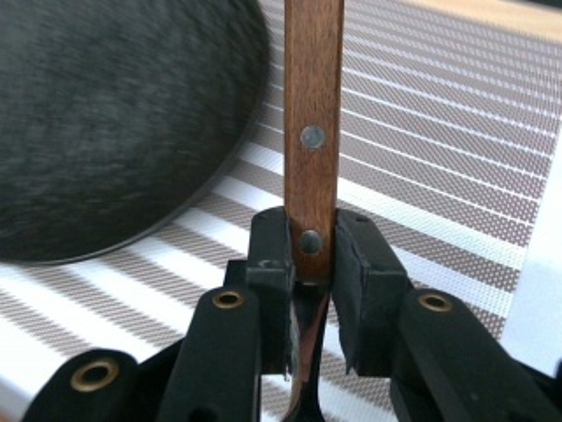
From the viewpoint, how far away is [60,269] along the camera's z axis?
0.19 meters

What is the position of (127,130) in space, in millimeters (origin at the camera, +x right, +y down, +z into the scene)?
(-84, -44, 206)

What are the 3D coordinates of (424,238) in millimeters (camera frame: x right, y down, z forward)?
(67, 13, 181)

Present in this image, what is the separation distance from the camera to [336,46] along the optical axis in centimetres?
8.0

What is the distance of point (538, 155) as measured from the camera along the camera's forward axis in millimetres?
191

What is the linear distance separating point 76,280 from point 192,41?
14.6cm

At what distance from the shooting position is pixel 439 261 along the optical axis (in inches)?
6.96

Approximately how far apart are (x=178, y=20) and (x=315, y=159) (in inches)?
7.40

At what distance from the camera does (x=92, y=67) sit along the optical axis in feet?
0.74

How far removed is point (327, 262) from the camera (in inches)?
3.58

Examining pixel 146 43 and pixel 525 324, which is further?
pixel 146 43

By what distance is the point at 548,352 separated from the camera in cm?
15.9

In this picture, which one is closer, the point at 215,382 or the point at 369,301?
the point at 215,382

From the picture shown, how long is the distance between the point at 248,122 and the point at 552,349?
16.5 cm

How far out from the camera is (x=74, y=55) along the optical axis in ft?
0.75

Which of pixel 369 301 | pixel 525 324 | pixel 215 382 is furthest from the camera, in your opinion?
pixel 525 324

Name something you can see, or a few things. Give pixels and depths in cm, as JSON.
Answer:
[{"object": "wooden handle", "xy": [309, 132], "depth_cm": 8.4}]
